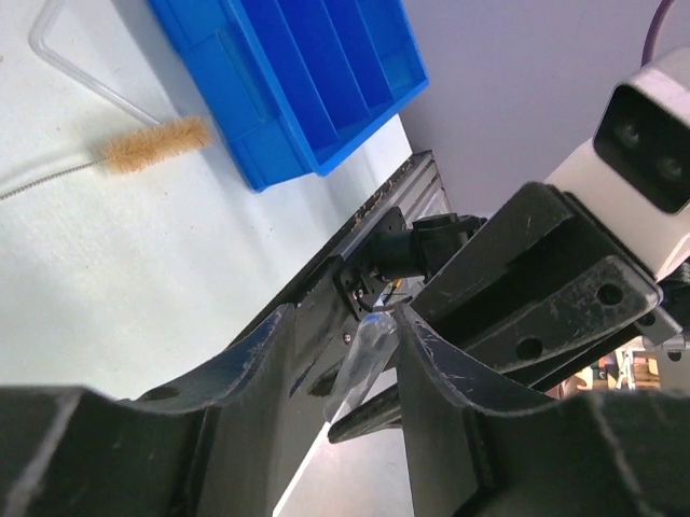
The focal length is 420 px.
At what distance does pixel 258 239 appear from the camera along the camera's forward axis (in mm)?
405

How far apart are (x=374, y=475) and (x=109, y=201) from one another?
41.3 cm

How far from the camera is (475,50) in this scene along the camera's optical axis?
66.5 centimetres

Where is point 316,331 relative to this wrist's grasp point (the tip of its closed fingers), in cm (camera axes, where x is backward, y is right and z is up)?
(-30.3, -3.3, -5.7)

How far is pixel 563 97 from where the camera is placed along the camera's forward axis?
25.58 inches

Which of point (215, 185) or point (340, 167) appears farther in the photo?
point (340, 167)

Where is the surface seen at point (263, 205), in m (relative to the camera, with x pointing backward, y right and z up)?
(-0.418, -0.084, 0.056)

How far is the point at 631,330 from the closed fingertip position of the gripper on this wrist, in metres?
0.113

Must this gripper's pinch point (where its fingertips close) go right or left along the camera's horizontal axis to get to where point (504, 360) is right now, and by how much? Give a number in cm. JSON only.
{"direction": "right", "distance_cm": 6.0}

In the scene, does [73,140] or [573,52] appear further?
[573,52]

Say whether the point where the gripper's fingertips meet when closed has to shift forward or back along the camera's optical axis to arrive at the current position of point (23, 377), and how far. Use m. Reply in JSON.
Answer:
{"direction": "forward", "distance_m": 0.091}

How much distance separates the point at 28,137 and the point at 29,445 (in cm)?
30.0

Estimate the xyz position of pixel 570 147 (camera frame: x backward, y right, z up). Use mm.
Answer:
(-683, 363, 188)

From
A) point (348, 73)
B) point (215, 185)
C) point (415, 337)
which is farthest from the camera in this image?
point (348, 73)

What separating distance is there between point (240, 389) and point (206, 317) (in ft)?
0.951

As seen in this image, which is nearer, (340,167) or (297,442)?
(297,442)

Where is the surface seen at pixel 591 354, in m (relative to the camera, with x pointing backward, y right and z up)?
(-0.174, 0.101, -0.039)

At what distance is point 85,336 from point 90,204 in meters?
0.089

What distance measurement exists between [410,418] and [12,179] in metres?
0.275

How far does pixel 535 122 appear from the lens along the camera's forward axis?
68.6cm

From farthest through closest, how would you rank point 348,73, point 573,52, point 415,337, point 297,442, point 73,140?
point 573,52 > point 348,73 > point 297,442 > point 73,140 > point 415,337

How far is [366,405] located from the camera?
15.8 cm

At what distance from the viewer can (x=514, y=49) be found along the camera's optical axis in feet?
2.105

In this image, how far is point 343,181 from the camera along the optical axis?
1.770 feet

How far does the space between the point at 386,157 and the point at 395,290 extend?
209mm

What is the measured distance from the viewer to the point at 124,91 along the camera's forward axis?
1.027 ft

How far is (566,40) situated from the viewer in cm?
61.0
